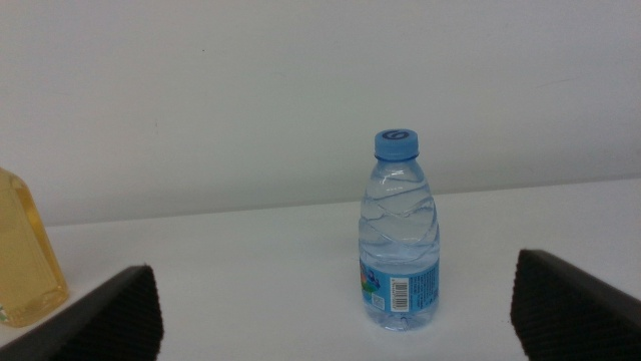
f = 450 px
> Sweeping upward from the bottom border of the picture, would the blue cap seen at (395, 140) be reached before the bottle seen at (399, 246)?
no
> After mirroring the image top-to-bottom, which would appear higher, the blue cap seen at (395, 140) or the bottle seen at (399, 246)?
the bottle
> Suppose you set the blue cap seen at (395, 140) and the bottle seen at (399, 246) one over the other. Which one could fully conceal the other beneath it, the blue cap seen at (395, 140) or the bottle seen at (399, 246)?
the bottle
